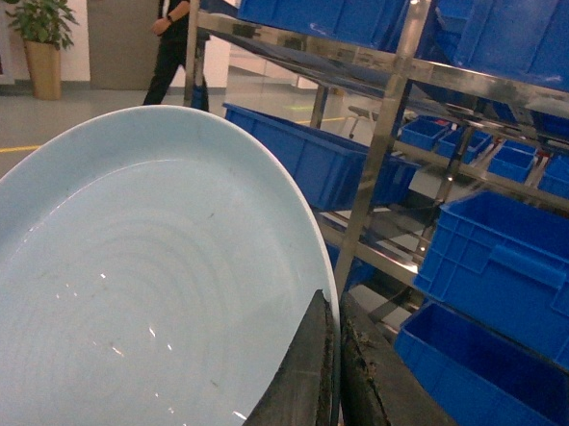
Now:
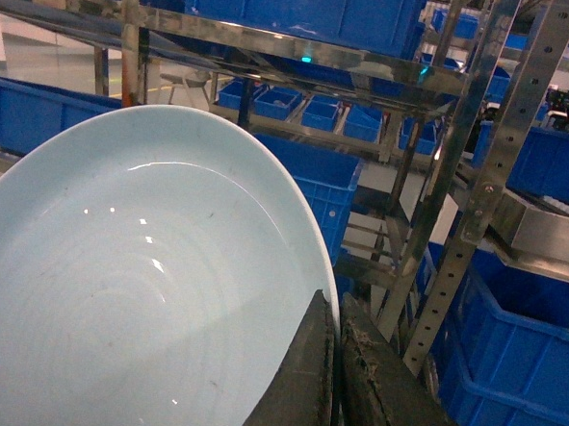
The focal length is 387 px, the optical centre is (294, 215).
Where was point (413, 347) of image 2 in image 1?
out of view
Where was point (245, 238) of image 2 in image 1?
moved
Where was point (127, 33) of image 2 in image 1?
[392, 83]
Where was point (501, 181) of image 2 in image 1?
out of view
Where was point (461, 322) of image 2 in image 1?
out of view
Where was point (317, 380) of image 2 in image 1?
on the gripper
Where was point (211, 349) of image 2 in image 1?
moved
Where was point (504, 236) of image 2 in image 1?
out of view
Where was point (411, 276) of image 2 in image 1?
out of view
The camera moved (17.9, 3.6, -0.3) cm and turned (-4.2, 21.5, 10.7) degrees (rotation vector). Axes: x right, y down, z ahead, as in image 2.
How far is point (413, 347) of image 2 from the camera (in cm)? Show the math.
Match in image 1: out of view, so can't triangulate
Depth ~ 92.6 cm
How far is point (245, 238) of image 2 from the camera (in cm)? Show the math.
Match in image 1: it moved, so can't triangulate
Depth ~ 12.9 cm
